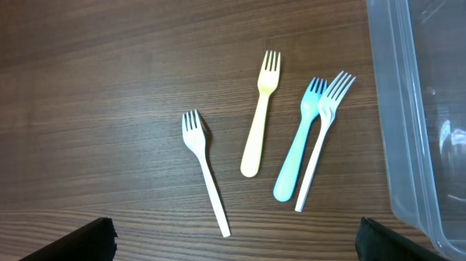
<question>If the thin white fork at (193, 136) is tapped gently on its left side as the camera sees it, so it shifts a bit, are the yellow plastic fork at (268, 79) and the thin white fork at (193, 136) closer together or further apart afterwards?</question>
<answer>Closer together.</answer>
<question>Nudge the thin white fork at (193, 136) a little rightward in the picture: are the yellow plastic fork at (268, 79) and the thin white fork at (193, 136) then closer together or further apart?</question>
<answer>Closer together.</answer>
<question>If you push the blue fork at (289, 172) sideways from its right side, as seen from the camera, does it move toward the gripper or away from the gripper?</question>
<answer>Toward the gripper.</answer>
